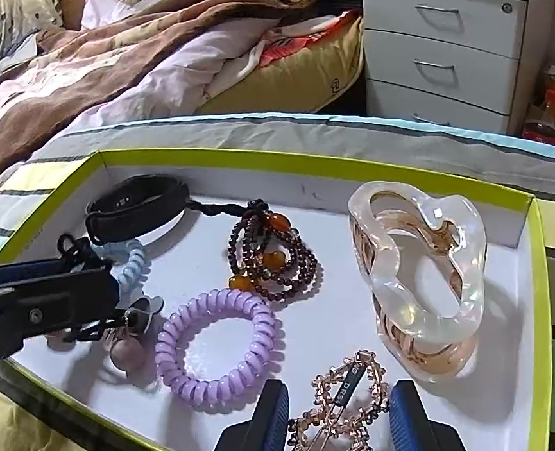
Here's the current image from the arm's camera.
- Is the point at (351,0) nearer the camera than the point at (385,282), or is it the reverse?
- The point at (385,282)
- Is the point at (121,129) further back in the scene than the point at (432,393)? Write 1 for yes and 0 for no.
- 1
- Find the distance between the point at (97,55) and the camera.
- 1082 millimetres
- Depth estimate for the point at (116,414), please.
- 144 millimetres
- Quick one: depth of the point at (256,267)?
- 180 millimetres
